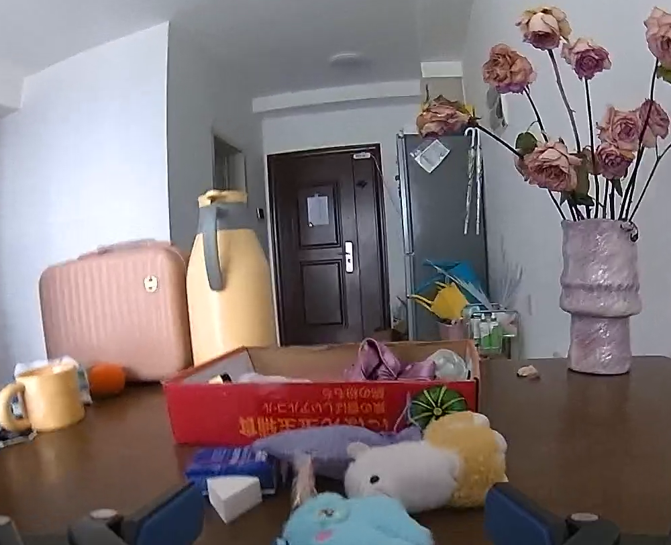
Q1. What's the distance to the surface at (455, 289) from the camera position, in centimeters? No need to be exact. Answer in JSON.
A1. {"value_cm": 290}

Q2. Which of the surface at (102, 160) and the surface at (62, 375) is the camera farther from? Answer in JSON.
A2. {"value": "surface at (102, 160)"}

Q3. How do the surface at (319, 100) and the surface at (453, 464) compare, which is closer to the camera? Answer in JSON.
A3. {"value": "surface at (453, 464)"}

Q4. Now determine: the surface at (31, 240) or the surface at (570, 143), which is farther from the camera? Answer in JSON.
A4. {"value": "surface at (31, 240)"}

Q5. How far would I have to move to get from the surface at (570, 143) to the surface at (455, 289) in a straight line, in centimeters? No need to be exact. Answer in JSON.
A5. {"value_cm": 158}

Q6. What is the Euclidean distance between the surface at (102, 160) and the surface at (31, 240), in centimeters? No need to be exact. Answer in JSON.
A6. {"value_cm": 83}

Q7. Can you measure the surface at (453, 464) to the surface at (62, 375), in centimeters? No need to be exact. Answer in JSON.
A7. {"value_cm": 54}

